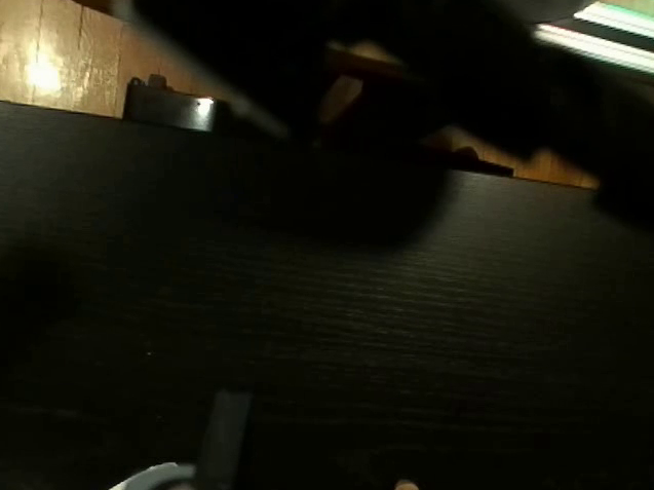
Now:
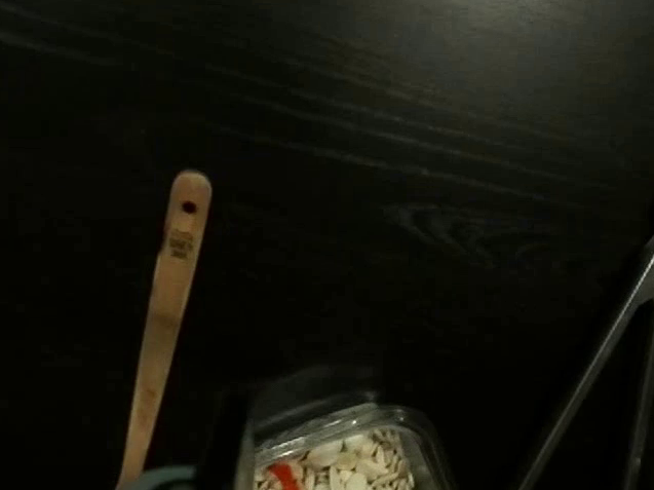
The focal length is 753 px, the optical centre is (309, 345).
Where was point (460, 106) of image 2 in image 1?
[577, 401]
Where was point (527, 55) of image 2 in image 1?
[616, 361]
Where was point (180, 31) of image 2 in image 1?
[385, 391]
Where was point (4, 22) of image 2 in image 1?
[268, 408]
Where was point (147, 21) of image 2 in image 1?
[362, 389]
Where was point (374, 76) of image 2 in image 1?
[517, 394]
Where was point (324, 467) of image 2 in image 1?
out of view
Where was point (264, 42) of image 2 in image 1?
[441, 387]
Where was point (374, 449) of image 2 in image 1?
out of view
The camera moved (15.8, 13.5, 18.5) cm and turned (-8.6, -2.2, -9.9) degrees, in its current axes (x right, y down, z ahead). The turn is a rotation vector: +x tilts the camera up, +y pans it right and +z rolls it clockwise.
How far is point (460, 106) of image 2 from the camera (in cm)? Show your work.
Match in image 1: (577, 401)
Lens distortion: small
Corrected for the turn = (577, 401) rotated by (8.6, 2.2, 9.9) degrees = (605, 337)
Disparity in y = 337 - 106 = 231 px
Pixels from centre = 337 - 345 = -8 px
Depth = (focal length × move down - pixels from centre × move ahead) / disparity = (753 × 13.5 - (-8) × 18.5) / 231 = (10165.5 - (-148)) / 231 = 10313.5 / 231 = 44.6 cm
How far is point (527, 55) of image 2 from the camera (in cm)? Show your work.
Match in image 1: (616, 361)
Lens distortion: small
Corrected for the turn = (616, 361) rotated by (8.6, 2.2, 9.9) degrees = (653, 304)
Disparity in y = 304 - 55 = 249 px
Pixels from centre = 304 - 345 = -41 px
Depth = (focal length × move down - pixels from centre × move ahead) / disparity = (753 × 13.5 - (-41) × 18.5) / 249 = (10165.5 - (-758.5)) / 249 = 10924 / 249 = 43.9 cm
